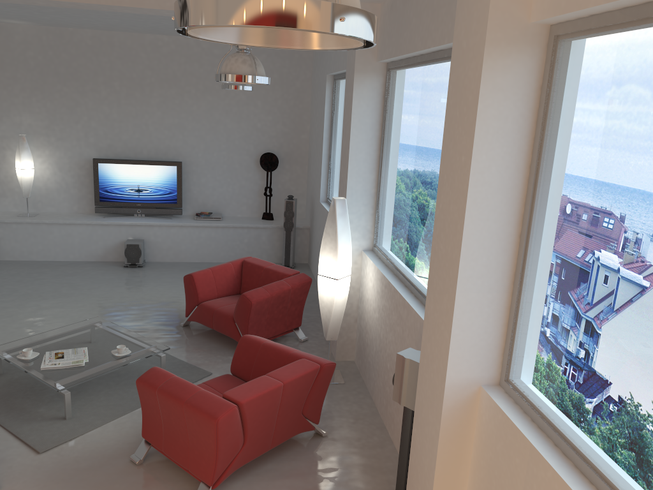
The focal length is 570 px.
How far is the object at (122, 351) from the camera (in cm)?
513.7
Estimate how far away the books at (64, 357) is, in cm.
496.5
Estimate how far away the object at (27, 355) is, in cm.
496.8
